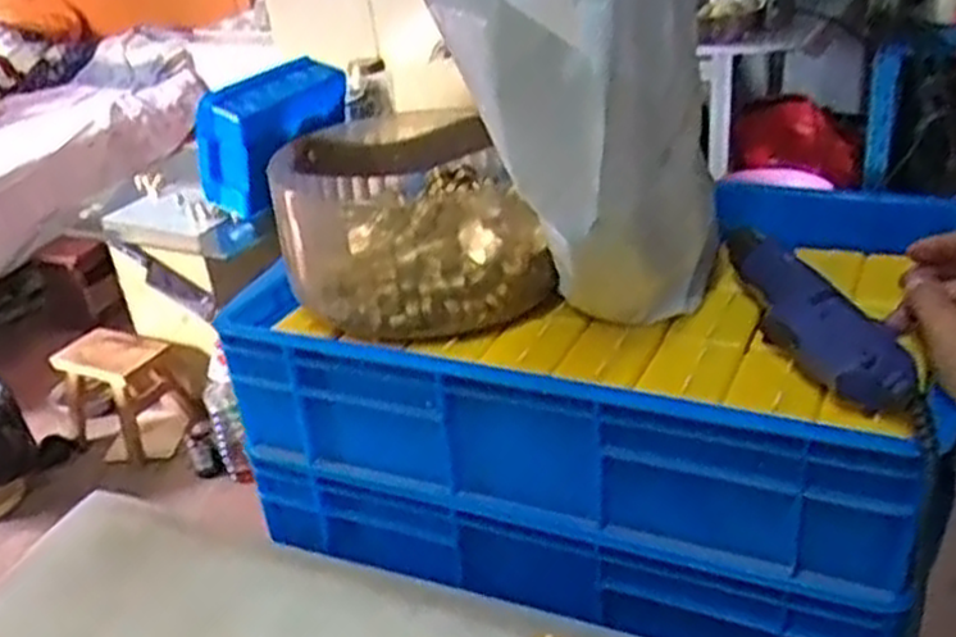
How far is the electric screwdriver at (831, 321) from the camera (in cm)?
61.0
